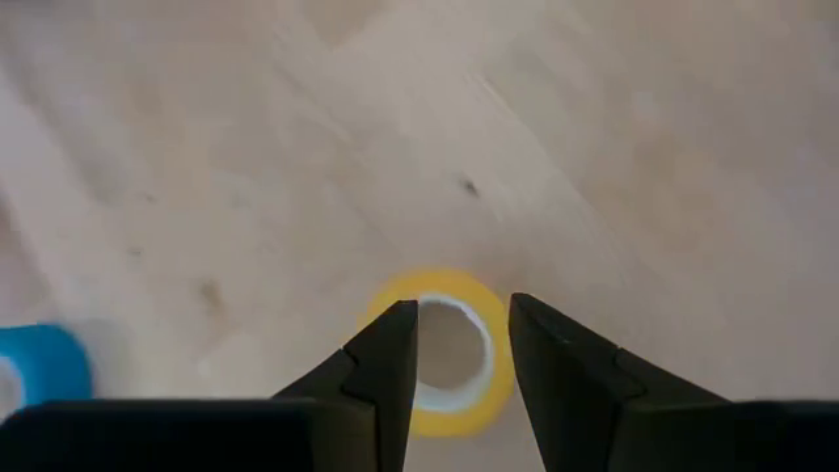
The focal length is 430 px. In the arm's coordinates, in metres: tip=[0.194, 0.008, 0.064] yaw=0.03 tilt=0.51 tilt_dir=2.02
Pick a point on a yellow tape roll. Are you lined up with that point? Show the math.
Yellow tape roll: pixel (455, 412)
Spot straight below the gripper: (481, 301)
Offset right in the picture ≈ -0.009 m
Offset up in the picture ≈ -0.042 m
Picture right, in the arm's axes = (cos(yaw), sin(yaw)) = (cos(0.03), sin(0.03)) = (1.000, 0.030)
Picture up, in the arm's axes = (-sin(yaw), cos(yaw)) = (-0.030, 1.000)
Move = offset right * picture right + offset up * picture up = -0.009 * (1.000, 0.030) + (-0.042) * (-0.030, 1.000) = (-0.008, -0.042) m
New position = tip + move = (0.194, 0.008) + (-0.008, -0.042) = (0.186, -0.034) m
Length of the move = sqrt((-0.008)^2 + (-0.042)^2) = 0.043 m
Lined up (within 0.02 m)? 0.043 >= 0.02, so no
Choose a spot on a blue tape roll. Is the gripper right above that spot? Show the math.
Blue tape roll: pixel (42, 352)
Spot straight below the gripper: (481, 301)
Offset right in the picture ≈ -0.200 m
Offset up in the picture ≈ -0.027 m
Picture right, in the arm's axes = (cos(yaw), sin(yaw)) = (cos(0.03), sin(0.03)) = (1.000, 0.030)
Picture up, in the arm's axes = (-sin(yaw), cos(yaw)) = (-0.030, 1.000)
Move = offset right * picture right + offset up * picture up = -0.200 * (1.000, 0.030) + (-0.027) * (-0.030, 1.000) = (-0.199, -0.033) m
New position = tip + move = (0.194, 0.008) + (-0.199, -0.033) = (-0.005, -0.025) m
Length of the move = sqrt((-0.199)^2 + (-0.033)^2) = 0.202 m
Lined up (within 0.02 m)? 0.202 >= 0.02, so no
